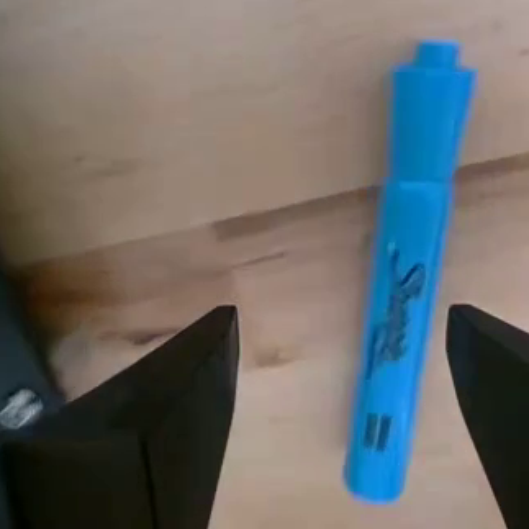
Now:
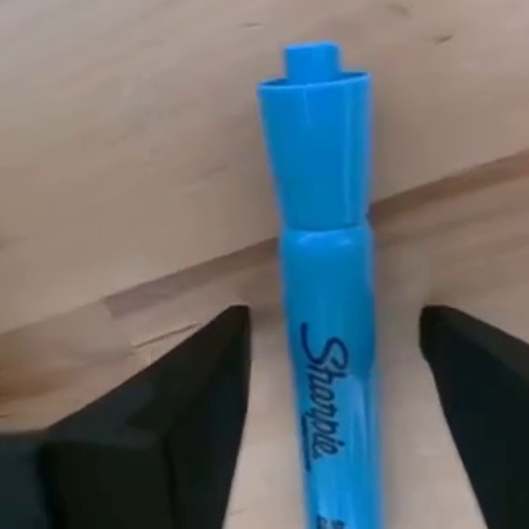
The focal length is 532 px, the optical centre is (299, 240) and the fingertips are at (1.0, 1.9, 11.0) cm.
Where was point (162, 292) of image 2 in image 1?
[263, 223]
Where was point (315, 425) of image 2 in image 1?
[387, 334]
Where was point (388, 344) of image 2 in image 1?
[447, 281]
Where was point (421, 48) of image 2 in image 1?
[507, 57]
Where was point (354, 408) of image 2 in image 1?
[421, 319]
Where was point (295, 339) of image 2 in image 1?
[384, 264]
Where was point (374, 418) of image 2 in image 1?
[429, 335]
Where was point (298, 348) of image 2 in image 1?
[386, 271]
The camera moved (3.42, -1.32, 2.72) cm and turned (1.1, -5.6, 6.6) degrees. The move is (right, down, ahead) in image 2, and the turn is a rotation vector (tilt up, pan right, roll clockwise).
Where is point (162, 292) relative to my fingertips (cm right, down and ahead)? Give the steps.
In image 1: (263, 223)
Lens distortion: small
With the camera's turn undone = (263, 223) rotated by (-1.1, 5.6, -6.6) degrees = (314, 234)
Disparity in x = 314 - 162 = 152 px
Pixels from centre = 314 - 299 = 15 px
Depth = (focal length · move right - pixels from centre · move ahead) / disparity = (532 · 3.42 - 15 · 2.72) / 152 = (1819.44 - 40.8) / 152 = 1778.64 / 152 = 11.7 cm
Right of the camera = (x - centre x) · depth / focal length = (162 - 299) · 11.7 / 532 = -3.0 cm
Down from the camera = (y - centre y) · depth / focal length = (292 - 240) · 11.7 / 532 = 1.1 cm
Offset = (right, down, depth) - fingertips = (-3.0, 1.1, 11.7) - (1.0, 1.9, 11.0) = (-4.0, -0.8, 0.7) cm
Would closing now pinch that exact spot? maybe
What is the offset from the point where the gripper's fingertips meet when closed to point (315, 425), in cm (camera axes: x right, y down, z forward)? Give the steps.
In image 1: (387, 334)
Lens distortion: small
With the camera's turn undone = (387, 334) rotated by (-1.1, 5.6, -6.6) degrees = (453, 333)
Disparity in x = 453 - 315 = 138 px
Pixels from centre = 453 - 299 = 154 px
Depth = (focal length · move right - pixels from centre · move ahead) / disparity = (532 · 3.42 - 154 · 2.72) / 138 = (1819.44 - 418.88) / 138 = 1400.56 / 138 = 10.1 cm
Right of the camera = (x - centre x) · depth / focal length = (315 - 299) · 10.1 / 532 = 0.3 cm
Down from the camera = (y - centre y) · depth / focal length = (425 - 240) · 10.1 / 532 = 3.5 cm
Offset = (right, down, depth) - fingertips = (0.3, 3.5, 10.1) - (1.0, 1.9, 11.0) = (-0.7, 1.6, -0.9) cm
Would closing now pinch that exact spot? maybe
